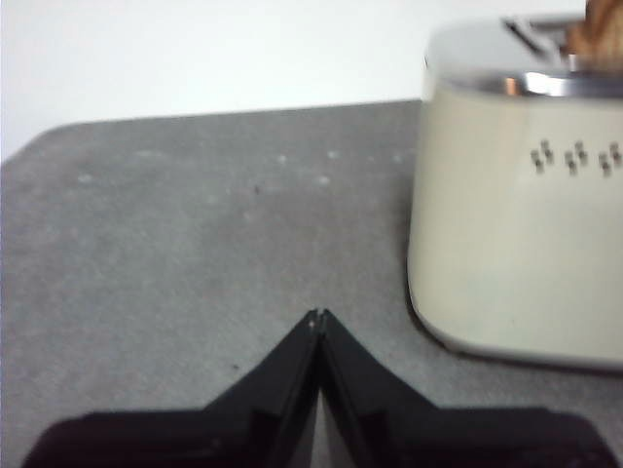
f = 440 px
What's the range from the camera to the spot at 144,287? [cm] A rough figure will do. 36
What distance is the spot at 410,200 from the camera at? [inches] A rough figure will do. 18
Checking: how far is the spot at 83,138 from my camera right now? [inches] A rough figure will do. 26
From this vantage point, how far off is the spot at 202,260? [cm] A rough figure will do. 39
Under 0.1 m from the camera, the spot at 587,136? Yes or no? no
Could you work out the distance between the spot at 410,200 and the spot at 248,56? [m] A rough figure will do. 0.38
